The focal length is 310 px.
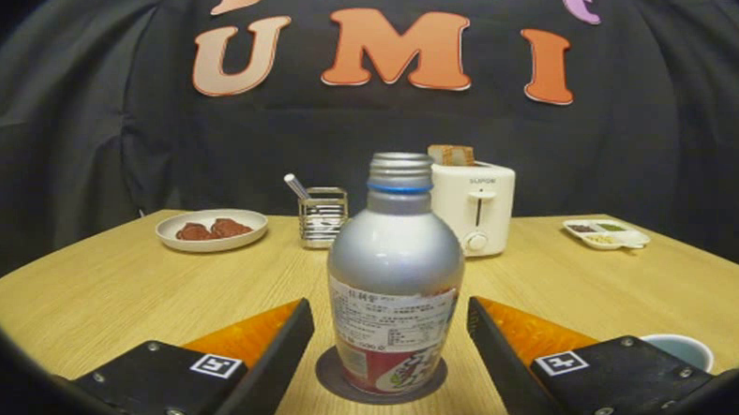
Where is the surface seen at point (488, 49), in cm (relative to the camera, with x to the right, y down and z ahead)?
(29.4, -45.4, 62.9)

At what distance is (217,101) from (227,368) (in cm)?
85.9

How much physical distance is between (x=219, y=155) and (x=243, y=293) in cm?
60.4

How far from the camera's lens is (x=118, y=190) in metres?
0.710

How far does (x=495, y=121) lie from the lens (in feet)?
2.233

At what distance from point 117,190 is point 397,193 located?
0.976 meters

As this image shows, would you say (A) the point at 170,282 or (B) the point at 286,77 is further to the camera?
(B) the point at 286,77

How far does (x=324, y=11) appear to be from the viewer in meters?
0.638

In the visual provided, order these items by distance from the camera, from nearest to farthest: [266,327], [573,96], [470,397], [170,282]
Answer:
[266,327], [470,397], [170,282], [573,96]

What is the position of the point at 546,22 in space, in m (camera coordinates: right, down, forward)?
(0.476, -0.576, 0.578)

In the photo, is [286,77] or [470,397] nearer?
[470,397]

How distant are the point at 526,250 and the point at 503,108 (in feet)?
1.405

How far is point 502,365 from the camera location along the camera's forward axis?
94mm

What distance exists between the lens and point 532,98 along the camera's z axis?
2.137 ft

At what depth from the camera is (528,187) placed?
28.11 inches

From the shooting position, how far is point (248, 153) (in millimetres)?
769

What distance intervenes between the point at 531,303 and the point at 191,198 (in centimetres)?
91.6

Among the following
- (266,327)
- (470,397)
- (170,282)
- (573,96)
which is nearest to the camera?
(266,327)

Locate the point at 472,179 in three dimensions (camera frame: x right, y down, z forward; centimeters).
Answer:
(13.4, -4.2, 38.3)

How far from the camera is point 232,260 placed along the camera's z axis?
408 mm

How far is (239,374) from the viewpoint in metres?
0.078

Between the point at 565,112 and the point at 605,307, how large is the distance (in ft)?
2.033

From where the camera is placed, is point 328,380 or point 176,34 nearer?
point 328,380
